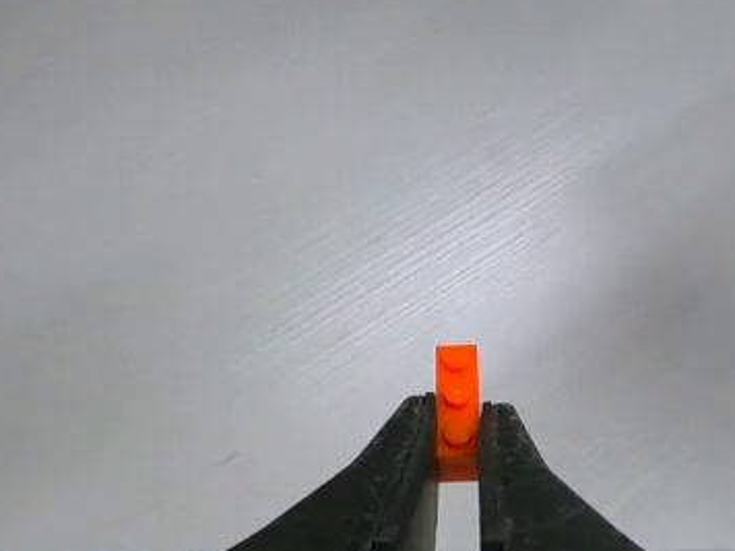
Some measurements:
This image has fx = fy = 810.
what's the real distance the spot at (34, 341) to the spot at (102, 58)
Looks like 5.6 inches.
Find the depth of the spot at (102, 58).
Looks like 16.7 inches.
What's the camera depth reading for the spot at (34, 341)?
Around 15.0 inches.
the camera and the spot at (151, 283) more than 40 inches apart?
No
